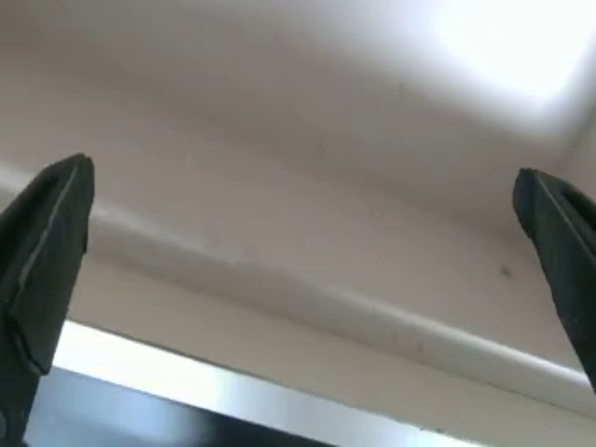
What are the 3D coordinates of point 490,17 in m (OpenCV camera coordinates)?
(0.100, -0.108, 0.289)

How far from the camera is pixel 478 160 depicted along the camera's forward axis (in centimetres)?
32.9

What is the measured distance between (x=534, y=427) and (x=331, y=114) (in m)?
0.185

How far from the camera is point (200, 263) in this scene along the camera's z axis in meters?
0.177

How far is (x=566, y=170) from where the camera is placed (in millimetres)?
320

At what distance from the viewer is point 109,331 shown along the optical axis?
0.148m

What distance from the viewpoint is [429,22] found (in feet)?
0.945

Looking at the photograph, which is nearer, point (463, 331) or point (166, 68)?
point (463, 331)

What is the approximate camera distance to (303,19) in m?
0.281

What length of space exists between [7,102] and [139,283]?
10.9 cm

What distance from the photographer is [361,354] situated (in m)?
0.185

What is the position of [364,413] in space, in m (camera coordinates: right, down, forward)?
(0.019, 0.055, 0.165)

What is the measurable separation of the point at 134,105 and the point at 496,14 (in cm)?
19.6

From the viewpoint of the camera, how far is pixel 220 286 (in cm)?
18.1

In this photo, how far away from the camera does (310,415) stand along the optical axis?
16.2cm

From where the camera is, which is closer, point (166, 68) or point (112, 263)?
point (112, 263)

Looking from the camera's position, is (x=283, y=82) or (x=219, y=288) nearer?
(x=219, y=288)

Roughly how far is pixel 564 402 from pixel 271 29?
21.3cm

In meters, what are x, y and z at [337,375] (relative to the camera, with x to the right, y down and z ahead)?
(0.012, 0.047, 0.173)

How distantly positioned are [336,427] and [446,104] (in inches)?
8.14

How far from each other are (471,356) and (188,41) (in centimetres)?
20.2
